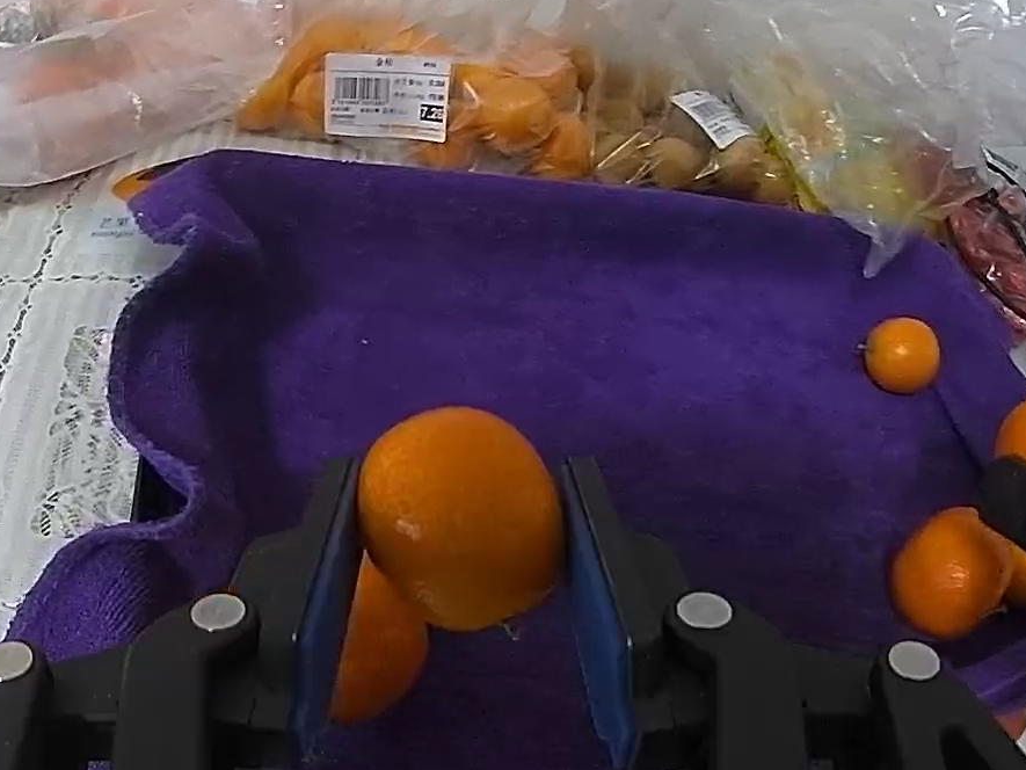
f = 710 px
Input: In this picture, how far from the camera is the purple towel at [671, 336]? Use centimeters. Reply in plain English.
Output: The purple towel at [671, 336] lies at roughly 26.0 cm from the camera.
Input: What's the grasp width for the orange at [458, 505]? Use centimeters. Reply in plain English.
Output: The breadth of the orange at [458, 505] is about 3.0 cm.
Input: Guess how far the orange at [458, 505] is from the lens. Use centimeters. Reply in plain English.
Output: Measured from the camera, the orange at [458, 505] is 9.9 cm away.
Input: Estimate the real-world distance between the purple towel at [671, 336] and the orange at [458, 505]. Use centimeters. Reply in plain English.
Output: In the real scene, the purple towel at [671, 336] and the orange at [458, 505] are separated by 18.1 cm, point to point.
